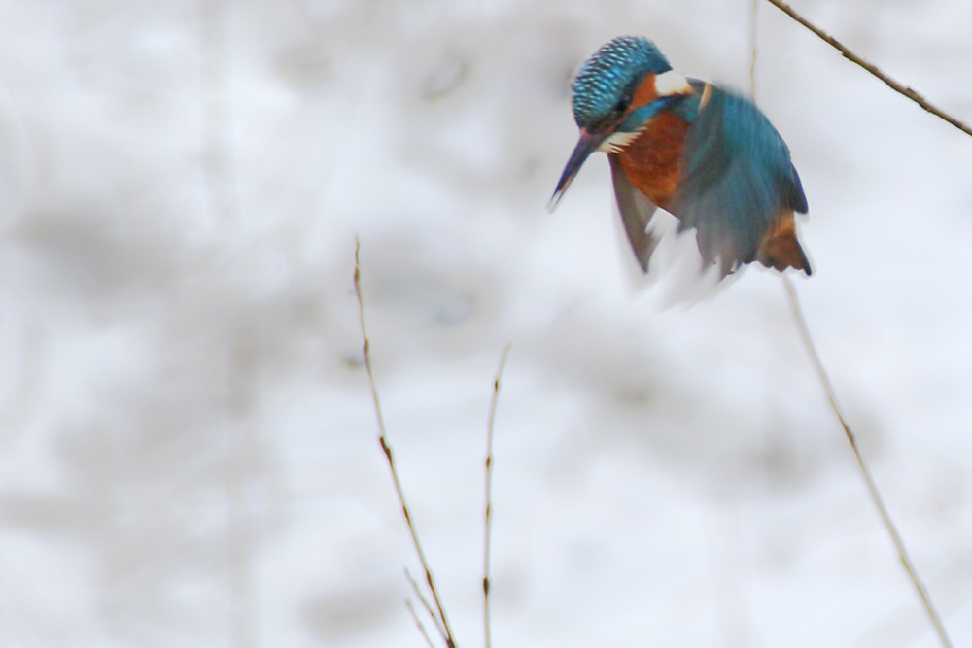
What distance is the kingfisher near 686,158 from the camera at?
49.0 centimeters
